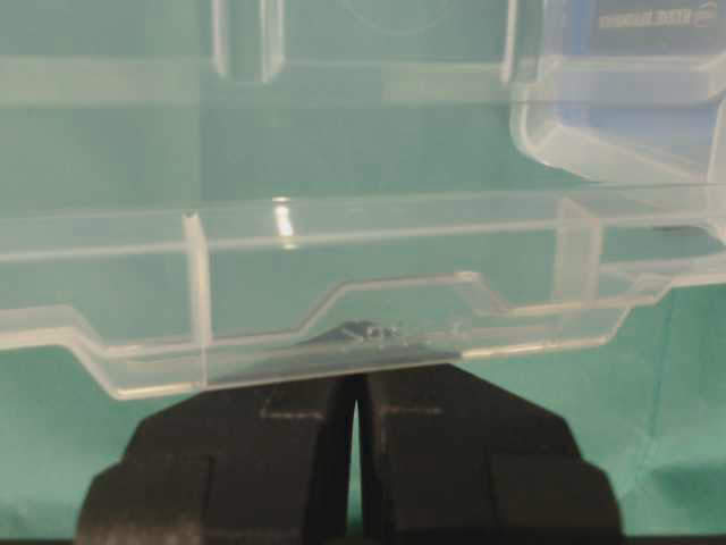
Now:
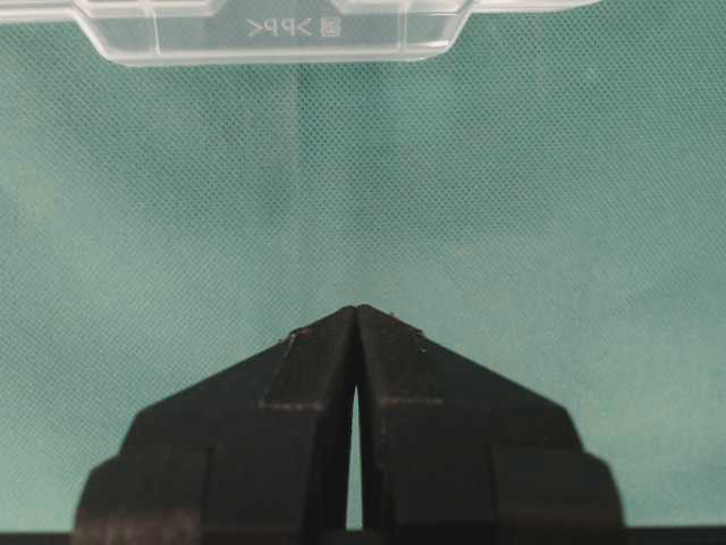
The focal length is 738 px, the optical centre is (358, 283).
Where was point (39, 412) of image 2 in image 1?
[45, 407]
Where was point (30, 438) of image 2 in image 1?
[38, 424]
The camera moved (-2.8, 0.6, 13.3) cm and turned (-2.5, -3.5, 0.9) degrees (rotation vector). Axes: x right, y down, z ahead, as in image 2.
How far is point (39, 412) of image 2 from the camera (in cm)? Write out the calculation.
Same point in image 1: (45, 407)
Lens distortion: small
With the camera's turn undone = (45, 407) rotated by (2.5, 3.5, -0.9) degrees = (100, 376)
Parallax in x = 100 - 39 = 61 px
Pixels from centre = 100 - 358 = -258 px
Depth = (focal length × move right - pixels from centre × move ahead) / parallax = (738 × (-2.8) - (-258) × 13.3) / 61 = (-2066.4 - (-3431.4)) / 61 = 1365 / 61 = 22.4 cm
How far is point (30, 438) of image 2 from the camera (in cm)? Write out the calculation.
Same point in image 1: (38, 424)
Lens distortion: small
With the camera's turn undone = (38, 424) rotated by (2.5, 3.5, -0.9) degrees = (94, 392)
Parallax in x = 94 - 30 = 64 px
Pixels from centre = 94 - 358 = -264 px
Depth = (focal length × move right - pixels from centre × move ahead) / parallax = (738 × (-2.8) - (-264) × 13.3) / 64 = (-2066.4 - (-3511.2)) / 64 = 1444.8 / 64 = 22.6 cm
